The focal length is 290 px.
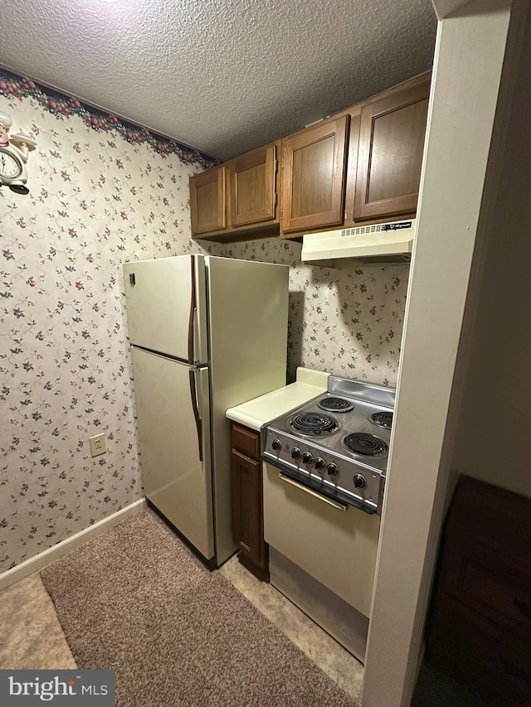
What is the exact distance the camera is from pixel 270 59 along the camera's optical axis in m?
1.21

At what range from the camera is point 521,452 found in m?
1.17

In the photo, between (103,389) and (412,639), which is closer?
(412,639)

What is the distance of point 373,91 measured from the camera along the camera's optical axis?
141cm

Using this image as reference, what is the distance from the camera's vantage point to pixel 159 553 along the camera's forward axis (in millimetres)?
1786

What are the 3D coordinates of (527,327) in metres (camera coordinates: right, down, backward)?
(1.00, -0.10, -1.11)

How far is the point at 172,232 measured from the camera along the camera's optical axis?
2014 mm

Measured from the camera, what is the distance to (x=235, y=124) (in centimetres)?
168

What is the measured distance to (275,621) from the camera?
1.42 meters

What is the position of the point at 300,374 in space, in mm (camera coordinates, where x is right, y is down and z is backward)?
(242, 143, -2002)

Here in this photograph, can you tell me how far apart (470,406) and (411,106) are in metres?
1.18

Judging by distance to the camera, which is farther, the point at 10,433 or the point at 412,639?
the point at 10,433

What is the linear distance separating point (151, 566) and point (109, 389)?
3.54ft

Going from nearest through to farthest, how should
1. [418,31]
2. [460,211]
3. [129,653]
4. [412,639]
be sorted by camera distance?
1. [460,211]
2. [412,639]
3. [418,31]
4. [129,653]

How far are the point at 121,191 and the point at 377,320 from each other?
66.7 inches

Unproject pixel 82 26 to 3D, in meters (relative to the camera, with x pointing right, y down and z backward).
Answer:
(-0.68, -1.22, -1.08)

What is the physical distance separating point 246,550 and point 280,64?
236 centimetres

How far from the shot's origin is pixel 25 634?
1.36m

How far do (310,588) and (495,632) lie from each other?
72 centimetres

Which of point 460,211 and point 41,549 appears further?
point 41,549

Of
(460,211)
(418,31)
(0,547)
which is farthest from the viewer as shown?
(0,547)

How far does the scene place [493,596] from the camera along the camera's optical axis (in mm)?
1021

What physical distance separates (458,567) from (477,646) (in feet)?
1.01
